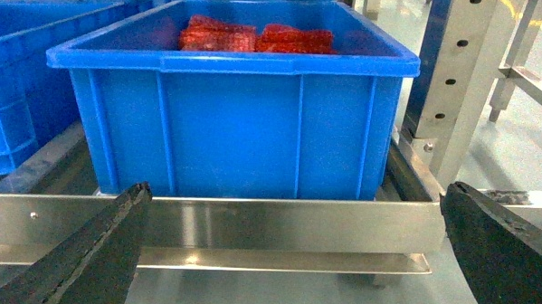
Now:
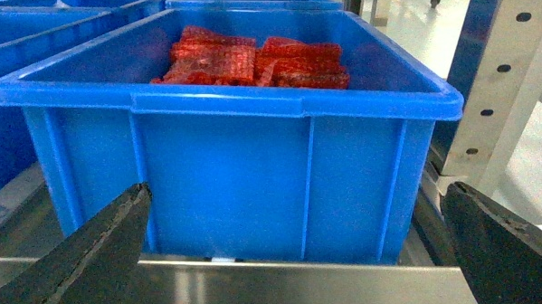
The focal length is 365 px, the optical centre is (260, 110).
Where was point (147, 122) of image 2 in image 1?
[171, 82]
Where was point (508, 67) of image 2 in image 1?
[466, 42]
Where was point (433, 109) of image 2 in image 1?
[397, 69]
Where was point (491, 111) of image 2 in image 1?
[454, 81]
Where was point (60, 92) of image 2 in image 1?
[102, 57]
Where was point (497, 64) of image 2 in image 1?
[456, 40]
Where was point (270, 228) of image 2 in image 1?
[268, 171]
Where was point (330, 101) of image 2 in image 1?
[316, 63]
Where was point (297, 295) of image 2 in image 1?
[291, 226]
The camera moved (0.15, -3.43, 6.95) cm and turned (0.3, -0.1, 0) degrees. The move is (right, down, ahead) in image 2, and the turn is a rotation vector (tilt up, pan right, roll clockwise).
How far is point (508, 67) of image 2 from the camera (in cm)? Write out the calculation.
Match in image 1: (466, 42)
Lens distortion: small
Without the rotation = (466, 42) rotated by (-0.3, 0.1, 0) degrees = (467, 44)
Parallax in x = 467 - 508 = -41 px
Pixels from centre = 467 - 260 = 207 px
Depth = (focal length × move right - pixels from centre × move ahead) / parallax = (365 × 0.15 - 207 × 6.95) / (-41) = (54.75 - 1438.65) / (-41) = -1383.9 / (-41) = 33.8 cm
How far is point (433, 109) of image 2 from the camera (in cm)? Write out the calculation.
Match in image 1: (397, 69)
Lens distortion: small
Without the rotation = (397, 69) rotated by (-0.3, 0.1, 0) degrees = (398, 71)
Parallax in y = 71 - 109 = -38 px
Pixels from centre = 71 - 110 = -39 px
Depth = (focal length × move down - pixels from centre × move ahead) / parallax = (365 × (-3.43) - (-39) × 6.95) / (-38) = (-1251.95 - (-271.05)) / (-38) = -980.9 / (-38) = 25.8 cm
